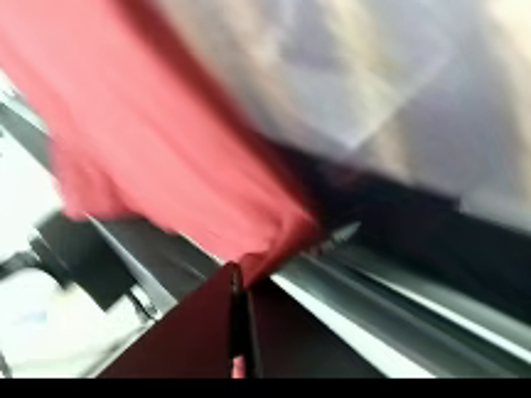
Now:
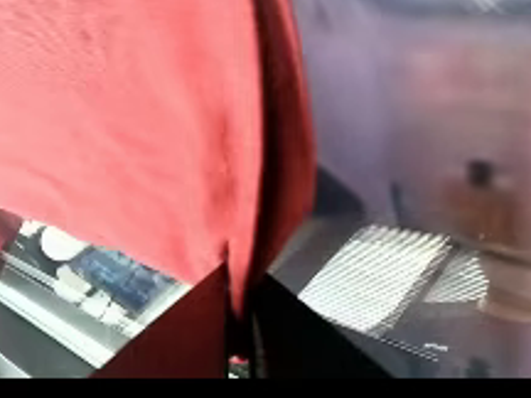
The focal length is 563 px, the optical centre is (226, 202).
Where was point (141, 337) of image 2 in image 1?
on the gripper
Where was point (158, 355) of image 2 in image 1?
on the gripper
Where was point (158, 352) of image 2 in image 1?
on the gripper
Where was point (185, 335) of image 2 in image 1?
on the gripper
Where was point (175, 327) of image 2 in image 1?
on the gripper
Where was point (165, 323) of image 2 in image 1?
on the gripper
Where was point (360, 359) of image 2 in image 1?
on the gripper
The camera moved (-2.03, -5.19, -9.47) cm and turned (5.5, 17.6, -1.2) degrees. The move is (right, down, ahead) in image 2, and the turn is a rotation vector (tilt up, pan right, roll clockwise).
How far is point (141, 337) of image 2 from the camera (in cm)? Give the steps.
Match in image 1: it moves with the camera, so can't triangulate
Depth by eye ≈ 11.4 cm
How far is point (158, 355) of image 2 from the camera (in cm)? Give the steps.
Match in image 1: it moves with the camera, so can't triangulate
Depth by eye ≈ 10.6 cm
